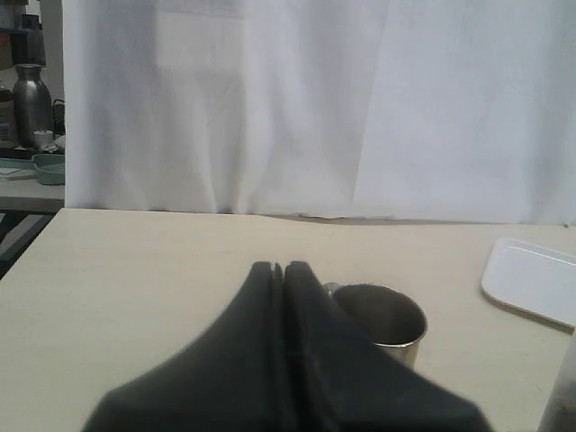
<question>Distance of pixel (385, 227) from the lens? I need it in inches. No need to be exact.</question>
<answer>28 inches</answer>
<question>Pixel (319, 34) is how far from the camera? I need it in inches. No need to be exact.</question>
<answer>24 inches</answer>
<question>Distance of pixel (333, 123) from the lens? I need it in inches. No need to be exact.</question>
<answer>26 inches</answer>
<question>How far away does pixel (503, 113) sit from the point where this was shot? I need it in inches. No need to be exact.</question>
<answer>27 inches</answer>
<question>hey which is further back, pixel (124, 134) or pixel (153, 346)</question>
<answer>Pixel (124, 134)</answer>
